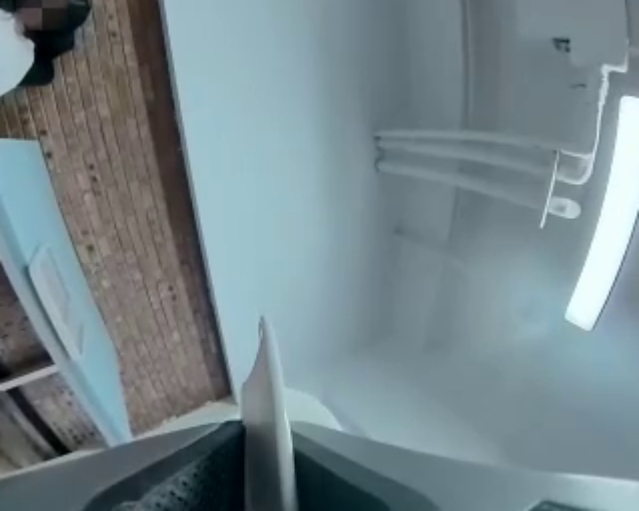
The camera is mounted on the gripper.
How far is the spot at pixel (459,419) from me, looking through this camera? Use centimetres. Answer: 238.2cm from the camera.
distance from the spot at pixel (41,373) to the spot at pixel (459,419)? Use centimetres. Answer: It's about 310.4cm.
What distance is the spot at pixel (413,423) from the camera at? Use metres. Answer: I'd estimate 2.330m.
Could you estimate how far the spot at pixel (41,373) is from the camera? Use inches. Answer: It's about 45.0in away.
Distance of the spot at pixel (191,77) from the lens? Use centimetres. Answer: It's about 126.1cm away.
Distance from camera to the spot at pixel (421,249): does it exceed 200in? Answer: No.
